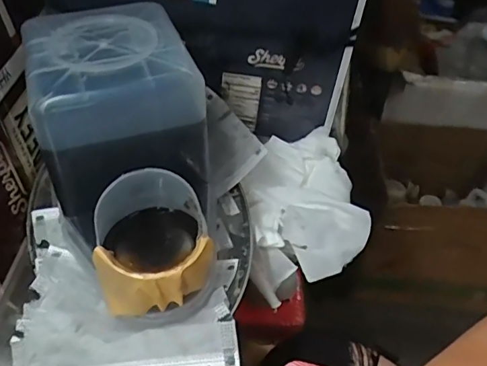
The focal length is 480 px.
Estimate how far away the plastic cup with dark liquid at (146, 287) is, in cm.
38.5
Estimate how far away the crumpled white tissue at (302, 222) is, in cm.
52.9
